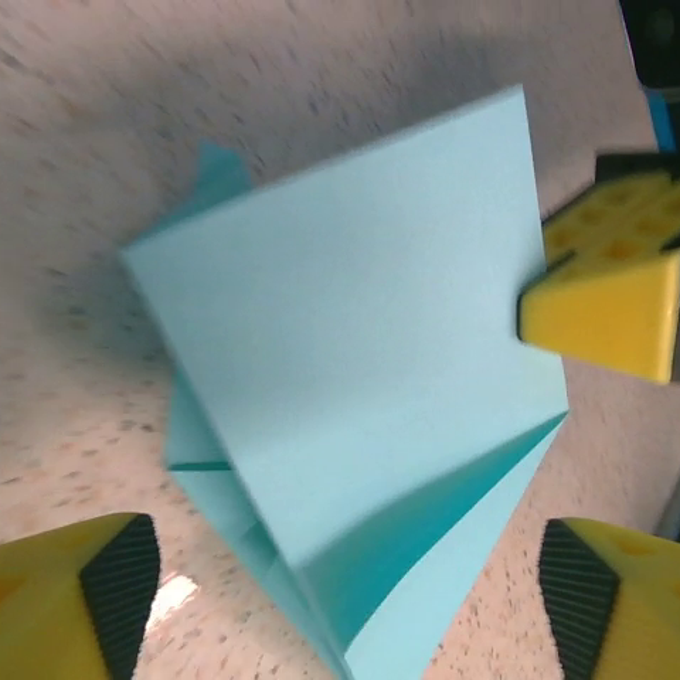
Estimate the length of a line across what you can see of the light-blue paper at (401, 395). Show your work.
Physical span ~ 11.3 cm
Edges: (168, 438), (560, 366)
Apparent span = sqrt((560 - 168)**2 + (438 - 366)**2) = 399 px
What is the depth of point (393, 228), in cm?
12.5
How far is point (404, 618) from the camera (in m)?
0.16
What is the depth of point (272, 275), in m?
0.12
